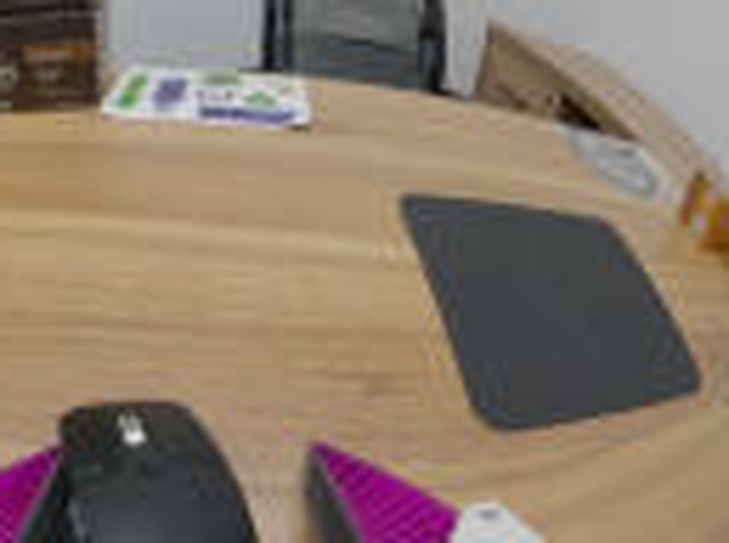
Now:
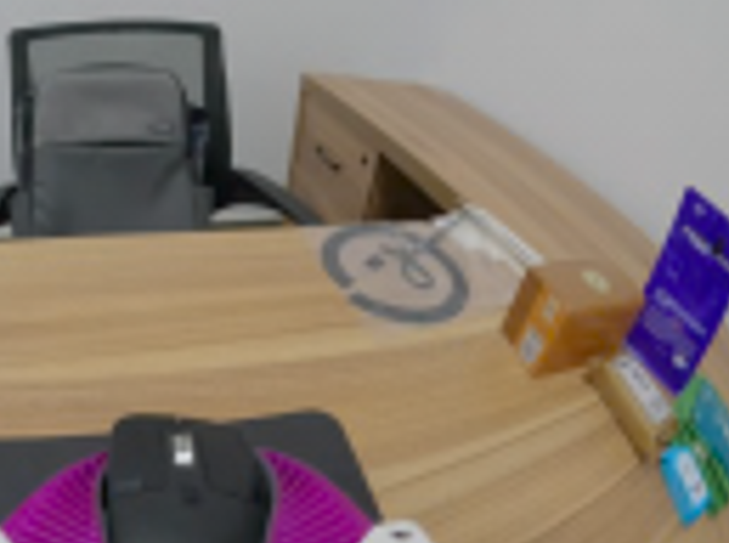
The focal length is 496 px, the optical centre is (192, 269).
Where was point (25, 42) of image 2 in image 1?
out of view
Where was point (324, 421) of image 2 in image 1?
[608, 228]
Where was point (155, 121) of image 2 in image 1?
[395, 30]
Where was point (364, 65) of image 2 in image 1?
[528, 25]
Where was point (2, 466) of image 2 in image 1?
[438, 210]
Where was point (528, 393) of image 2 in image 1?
[697, 255]
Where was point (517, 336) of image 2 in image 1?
[689, 218]
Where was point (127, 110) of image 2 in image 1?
[374, 16]
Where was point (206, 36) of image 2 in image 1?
out of view
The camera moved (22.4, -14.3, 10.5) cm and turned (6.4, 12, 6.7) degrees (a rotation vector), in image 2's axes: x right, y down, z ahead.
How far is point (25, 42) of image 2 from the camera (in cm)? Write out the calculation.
In image 1: out of view, so can't triangulate
Depth by eye ~ 83.7 cm
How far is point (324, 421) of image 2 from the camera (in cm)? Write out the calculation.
In image 1: (608, 228)
Lens distortion: too large to triangulate
Depth by eye ~ 31.7 cm
